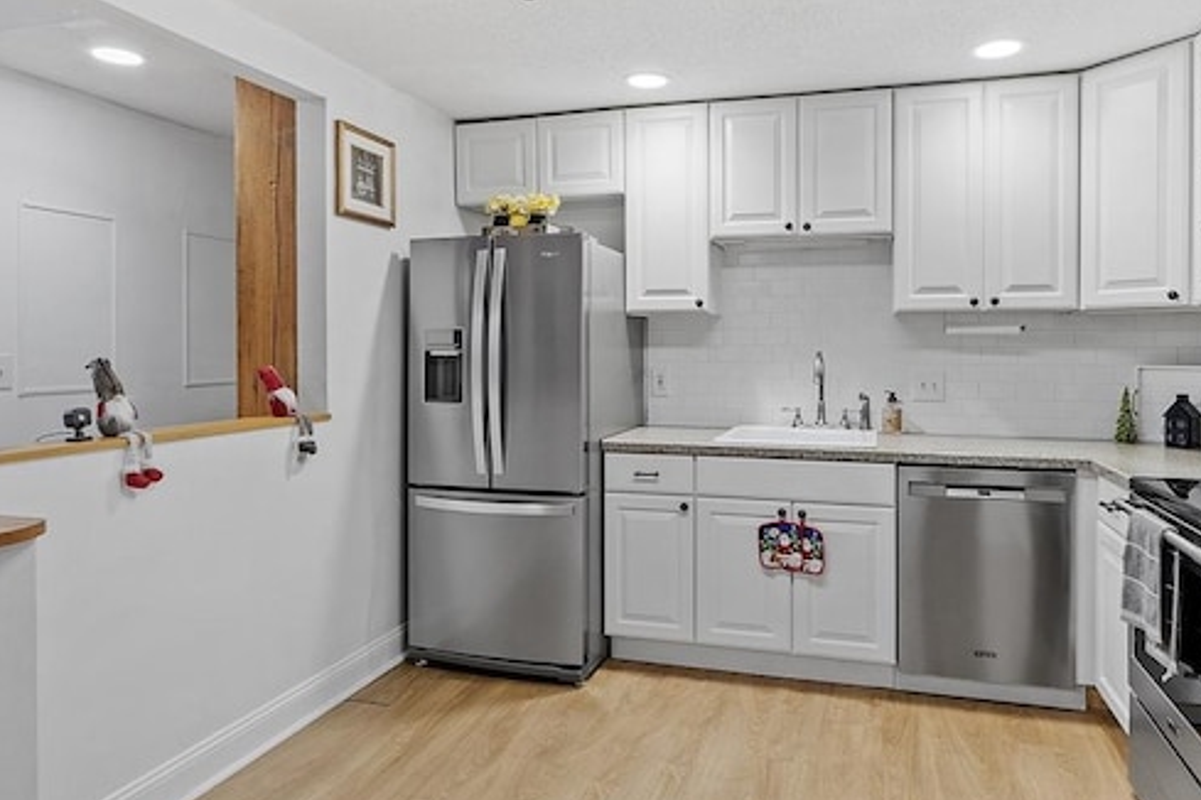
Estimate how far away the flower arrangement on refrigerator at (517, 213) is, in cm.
338.5
